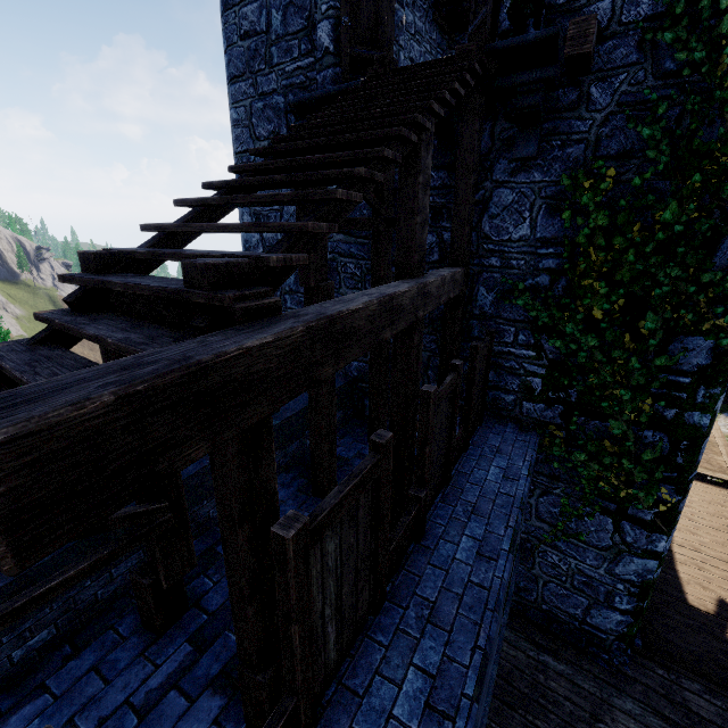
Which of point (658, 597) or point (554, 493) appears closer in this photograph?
point (554, 493)

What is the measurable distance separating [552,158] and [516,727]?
27.9ft

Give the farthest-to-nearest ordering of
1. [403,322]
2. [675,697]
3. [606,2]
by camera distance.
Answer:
[675,697]
[606,2]
[403,322]

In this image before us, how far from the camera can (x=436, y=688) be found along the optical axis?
2643 mm

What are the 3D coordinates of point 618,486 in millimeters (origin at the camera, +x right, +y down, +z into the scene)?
(3986, 1917, 5707)

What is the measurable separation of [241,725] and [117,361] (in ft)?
12.4

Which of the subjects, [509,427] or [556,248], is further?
[509,427]

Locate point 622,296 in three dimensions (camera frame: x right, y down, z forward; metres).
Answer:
(3.56, -0.93, 5.00)

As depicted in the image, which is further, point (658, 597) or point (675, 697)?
point (658, 597)

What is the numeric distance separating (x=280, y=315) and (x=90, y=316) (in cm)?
148

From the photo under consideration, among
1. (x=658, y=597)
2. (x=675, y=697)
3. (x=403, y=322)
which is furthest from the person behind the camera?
(x=658, y=597)

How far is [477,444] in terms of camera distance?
5.81 metres

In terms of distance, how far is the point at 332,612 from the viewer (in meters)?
2.47

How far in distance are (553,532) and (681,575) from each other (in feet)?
15.1

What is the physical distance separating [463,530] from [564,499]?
3.25 meters

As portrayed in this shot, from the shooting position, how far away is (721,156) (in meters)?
4.25

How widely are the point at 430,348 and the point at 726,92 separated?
4.89m

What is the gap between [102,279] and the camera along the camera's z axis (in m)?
2.38

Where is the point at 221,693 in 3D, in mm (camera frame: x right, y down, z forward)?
(-1360, 3138, 3469)

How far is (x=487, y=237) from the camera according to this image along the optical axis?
595 centimetres

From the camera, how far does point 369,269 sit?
7395mm

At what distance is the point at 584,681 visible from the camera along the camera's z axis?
6.16 m

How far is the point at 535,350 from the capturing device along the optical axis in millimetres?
5980
